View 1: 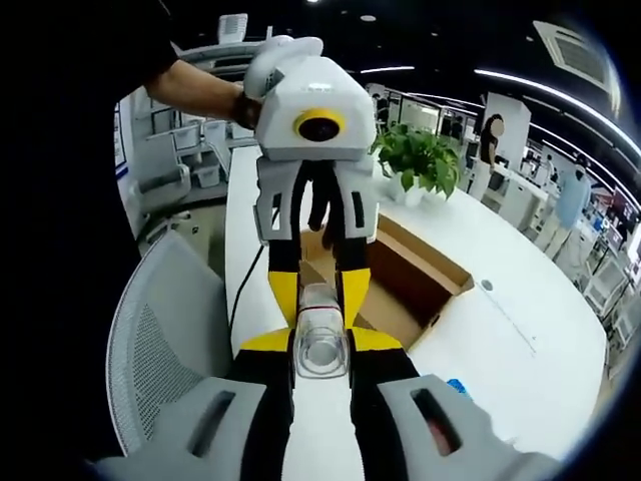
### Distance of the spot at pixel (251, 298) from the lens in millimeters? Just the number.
384

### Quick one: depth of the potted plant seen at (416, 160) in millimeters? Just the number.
614

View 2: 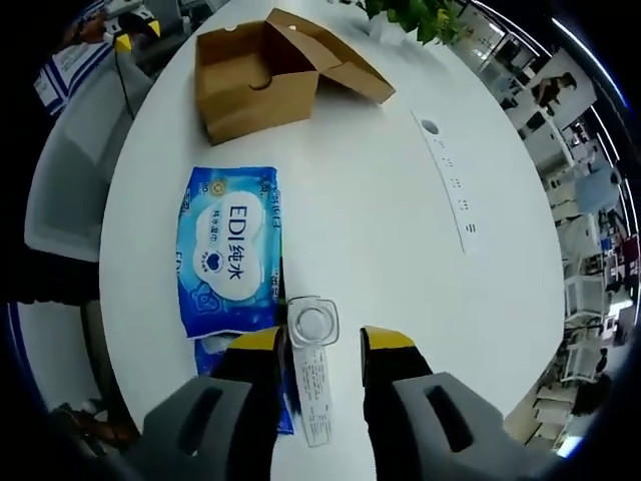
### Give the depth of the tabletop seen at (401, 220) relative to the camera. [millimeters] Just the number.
268

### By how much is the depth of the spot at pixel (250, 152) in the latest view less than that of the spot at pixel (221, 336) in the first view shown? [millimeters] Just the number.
48

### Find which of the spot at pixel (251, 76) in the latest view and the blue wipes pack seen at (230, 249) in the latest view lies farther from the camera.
spot at pixel (251, 76) in the latest view

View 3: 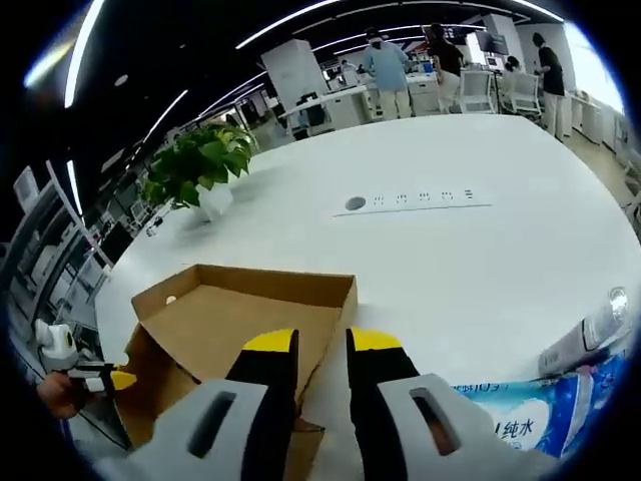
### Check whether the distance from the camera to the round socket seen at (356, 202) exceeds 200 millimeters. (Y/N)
Y

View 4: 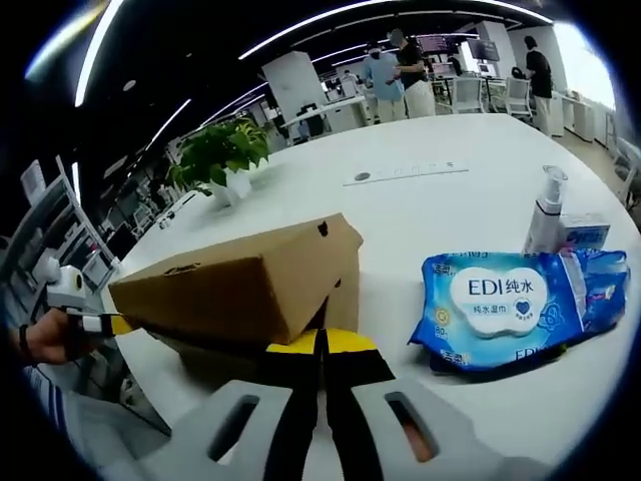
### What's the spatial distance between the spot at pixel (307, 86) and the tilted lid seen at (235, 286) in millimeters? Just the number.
5888

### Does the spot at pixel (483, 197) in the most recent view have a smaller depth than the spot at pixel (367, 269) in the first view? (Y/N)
N

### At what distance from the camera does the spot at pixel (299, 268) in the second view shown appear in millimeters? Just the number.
233

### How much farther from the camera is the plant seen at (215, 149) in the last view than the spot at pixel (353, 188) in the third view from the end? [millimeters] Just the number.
280

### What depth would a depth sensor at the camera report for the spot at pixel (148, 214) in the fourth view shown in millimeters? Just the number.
3855

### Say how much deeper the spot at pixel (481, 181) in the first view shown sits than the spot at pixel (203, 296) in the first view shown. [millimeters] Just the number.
2143

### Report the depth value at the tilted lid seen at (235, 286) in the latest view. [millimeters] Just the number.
87

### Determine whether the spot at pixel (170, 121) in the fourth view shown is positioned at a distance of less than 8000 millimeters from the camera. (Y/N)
Y

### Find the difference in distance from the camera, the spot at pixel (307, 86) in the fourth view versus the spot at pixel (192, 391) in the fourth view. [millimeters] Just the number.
4269

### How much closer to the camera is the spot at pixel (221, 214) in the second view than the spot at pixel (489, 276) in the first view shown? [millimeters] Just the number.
250

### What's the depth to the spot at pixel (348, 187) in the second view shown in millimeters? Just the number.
268

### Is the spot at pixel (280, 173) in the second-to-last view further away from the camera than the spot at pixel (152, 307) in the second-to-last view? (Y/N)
Y

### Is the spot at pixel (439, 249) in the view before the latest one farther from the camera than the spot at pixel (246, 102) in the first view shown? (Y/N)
Y

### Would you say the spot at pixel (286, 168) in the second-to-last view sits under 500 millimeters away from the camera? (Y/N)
N

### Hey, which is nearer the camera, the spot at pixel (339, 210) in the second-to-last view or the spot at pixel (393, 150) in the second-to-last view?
spot at pixel (339, 210) in the second-to-last view

